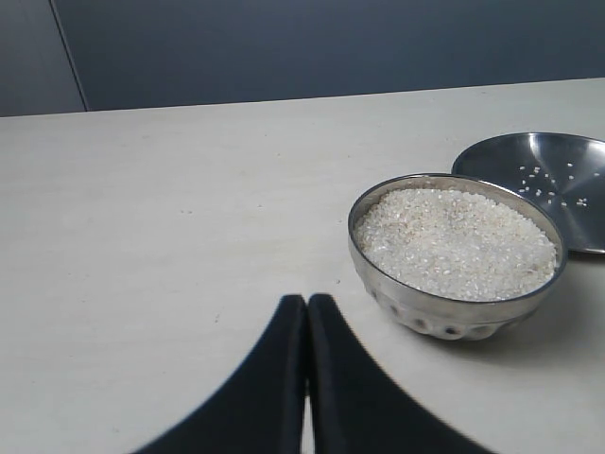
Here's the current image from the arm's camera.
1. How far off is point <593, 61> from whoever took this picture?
98.7cm
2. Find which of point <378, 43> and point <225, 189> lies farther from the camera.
Point <378, 43>
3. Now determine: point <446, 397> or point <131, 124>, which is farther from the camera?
Point <131, 124>
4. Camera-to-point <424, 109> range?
67.0cm
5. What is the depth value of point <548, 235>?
35.2cm
